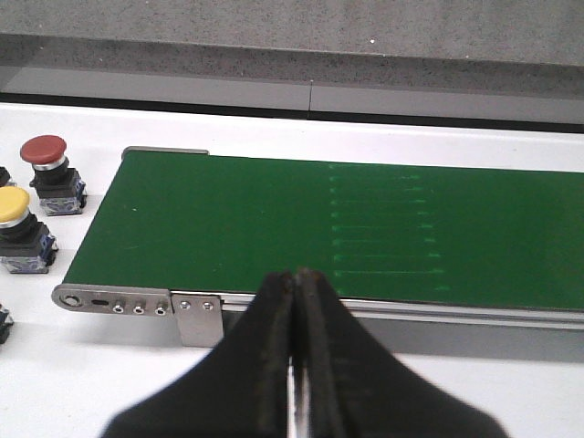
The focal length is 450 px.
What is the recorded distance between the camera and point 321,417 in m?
0.071

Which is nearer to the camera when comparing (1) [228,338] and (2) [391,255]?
(1) [228,338]

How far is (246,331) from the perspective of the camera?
87 mm

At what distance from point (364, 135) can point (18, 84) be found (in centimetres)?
42.3

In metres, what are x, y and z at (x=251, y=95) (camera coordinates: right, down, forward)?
(-0.051, -0.129, 0.557)

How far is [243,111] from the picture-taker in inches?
22.52

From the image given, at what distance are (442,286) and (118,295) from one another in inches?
8.55

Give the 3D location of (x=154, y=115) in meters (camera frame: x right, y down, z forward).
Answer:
(-0.170, -0.103, 0.552)

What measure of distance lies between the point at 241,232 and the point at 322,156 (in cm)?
21.0

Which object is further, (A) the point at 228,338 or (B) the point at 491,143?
(B) the point at 491,143

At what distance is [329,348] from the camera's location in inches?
3.14

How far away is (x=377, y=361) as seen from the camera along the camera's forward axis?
0.249 feet

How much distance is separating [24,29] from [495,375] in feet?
1.891

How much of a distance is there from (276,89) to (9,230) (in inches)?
12.83

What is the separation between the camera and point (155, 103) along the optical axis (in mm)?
564

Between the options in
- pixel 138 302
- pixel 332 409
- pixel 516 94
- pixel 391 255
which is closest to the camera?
pixel 332 409

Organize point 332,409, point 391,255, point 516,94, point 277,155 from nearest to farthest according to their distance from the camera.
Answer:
point 332,409, point 391,255, point 277,155, point 516,94

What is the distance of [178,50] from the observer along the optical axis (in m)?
0.514

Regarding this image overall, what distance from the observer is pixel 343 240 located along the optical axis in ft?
1.100

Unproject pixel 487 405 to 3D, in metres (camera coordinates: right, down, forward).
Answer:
(0.140, 0.148, 0.324)

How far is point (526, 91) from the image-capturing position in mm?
566

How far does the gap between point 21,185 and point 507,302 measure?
0.448 metres
